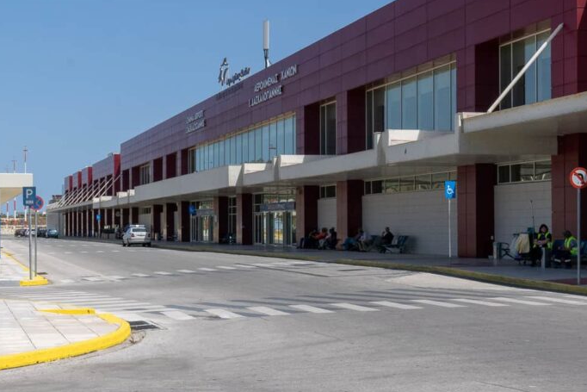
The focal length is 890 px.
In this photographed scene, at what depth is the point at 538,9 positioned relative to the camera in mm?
30678

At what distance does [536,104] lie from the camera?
25.8 metres

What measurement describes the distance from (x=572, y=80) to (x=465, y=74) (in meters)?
6.64

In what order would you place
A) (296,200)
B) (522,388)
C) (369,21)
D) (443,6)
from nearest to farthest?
1. (522,388)
2. (443,6)
3. (369,21)
4. (296,200)

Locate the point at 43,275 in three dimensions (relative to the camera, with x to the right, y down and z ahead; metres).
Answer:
(-9.00, 2.85, 31.90)

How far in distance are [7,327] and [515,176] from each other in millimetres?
23370

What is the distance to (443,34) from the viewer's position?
36610mm

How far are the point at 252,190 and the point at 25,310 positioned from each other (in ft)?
140

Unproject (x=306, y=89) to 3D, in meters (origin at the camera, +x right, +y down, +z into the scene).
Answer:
(0.77, -6.17, 51.27)

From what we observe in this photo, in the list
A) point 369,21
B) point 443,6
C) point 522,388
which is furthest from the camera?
point 369,21

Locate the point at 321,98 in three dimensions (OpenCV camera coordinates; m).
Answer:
(1.55, -5.40, 49.31)

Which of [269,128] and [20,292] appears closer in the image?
[20,292]

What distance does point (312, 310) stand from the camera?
17.9 m

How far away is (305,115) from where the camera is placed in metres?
51.8

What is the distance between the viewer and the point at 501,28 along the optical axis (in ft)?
108

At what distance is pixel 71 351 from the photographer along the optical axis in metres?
12.6

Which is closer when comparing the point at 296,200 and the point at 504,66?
the point at 504,66

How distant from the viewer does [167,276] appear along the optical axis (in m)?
30.4

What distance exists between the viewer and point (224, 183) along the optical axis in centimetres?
5444

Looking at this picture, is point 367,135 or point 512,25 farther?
point 367,135

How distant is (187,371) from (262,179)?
3964 cm

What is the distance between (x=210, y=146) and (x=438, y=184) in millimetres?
37624

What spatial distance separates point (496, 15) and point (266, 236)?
2835cm
